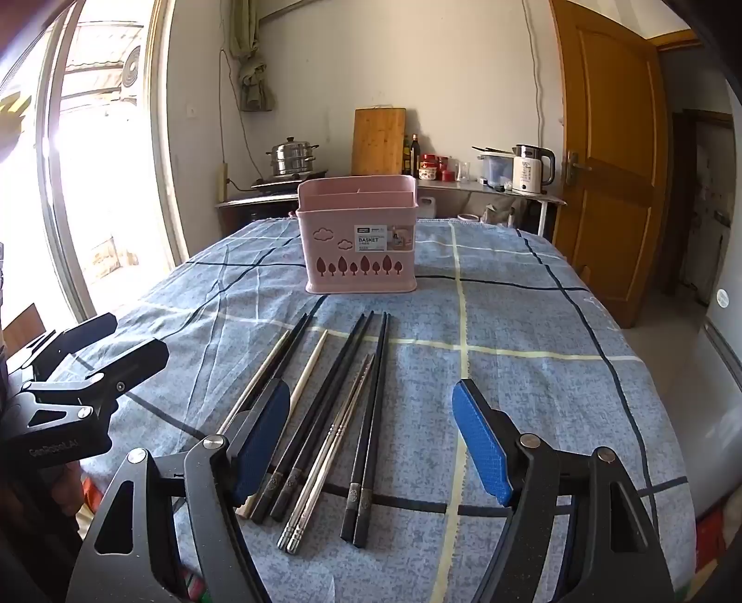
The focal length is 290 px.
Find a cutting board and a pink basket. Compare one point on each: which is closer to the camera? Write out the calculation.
Cutting board: at (380, 128), depth ≈ 139.2 cm
Pink basket: at (356, 222), depth ≈ 31.7 cm
Comparison: 31.7 < 139.2
Closer: pink basket
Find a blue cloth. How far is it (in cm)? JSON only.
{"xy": [498, 311], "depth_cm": 30.4}
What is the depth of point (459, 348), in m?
0.256
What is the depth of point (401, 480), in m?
0.152
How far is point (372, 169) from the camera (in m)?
1.512
